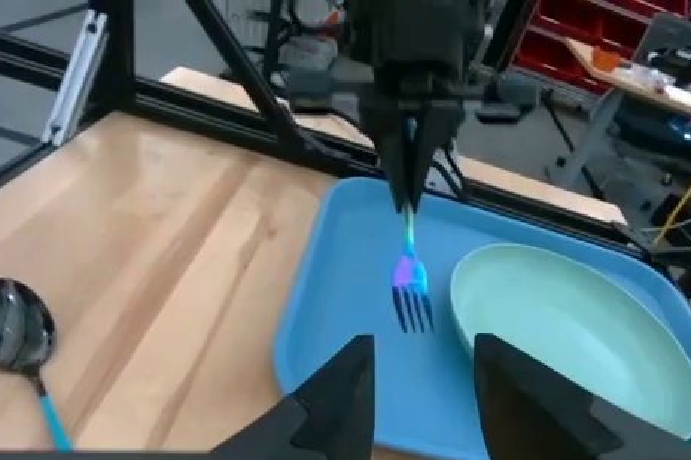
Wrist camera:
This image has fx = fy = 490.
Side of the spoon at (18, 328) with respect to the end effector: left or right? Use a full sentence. To bring the tool in line with the spoon at (18, 328), nudge it left.
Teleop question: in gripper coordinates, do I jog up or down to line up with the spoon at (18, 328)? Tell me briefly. Move the gripper down.
